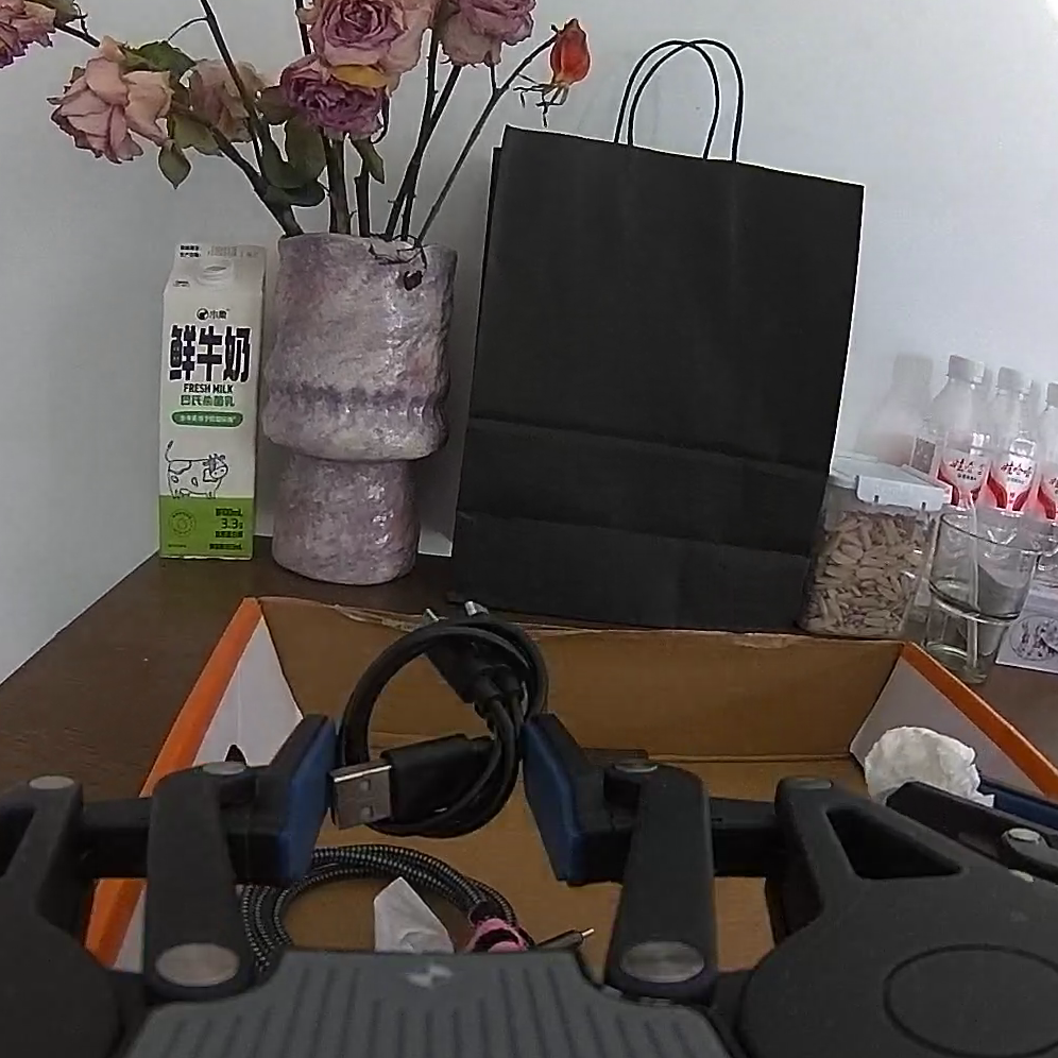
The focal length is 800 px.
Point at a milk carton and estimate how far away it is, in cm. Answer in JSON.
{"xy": [211, 308], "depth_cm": 53.3}
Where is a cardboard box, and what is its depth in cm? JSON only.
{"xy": [748, 711], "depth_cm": 36.7}
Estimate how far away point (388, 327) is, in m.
0.505
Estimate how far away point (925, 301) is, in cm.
56.4
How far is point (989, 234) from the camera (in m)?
0.537
